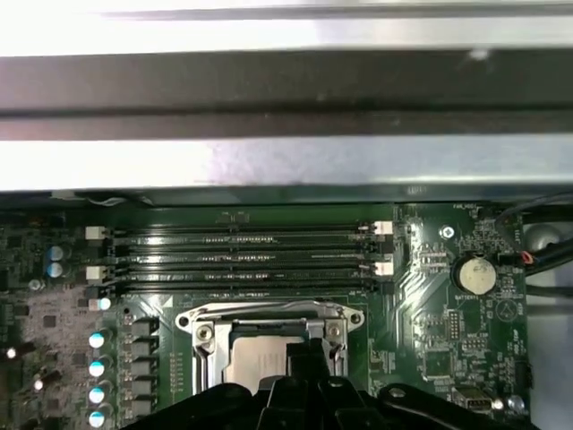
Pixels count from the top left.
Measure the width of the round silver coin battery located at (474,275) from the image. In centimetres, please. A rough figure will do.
Around 2 centimetres, I'd say.
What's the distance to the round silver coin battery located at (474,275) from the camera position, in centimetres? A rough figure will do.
Approximately 19 centimetres.
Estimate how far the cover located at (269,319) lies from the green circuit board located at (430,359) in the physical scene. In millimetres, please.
About 91 millimetres.
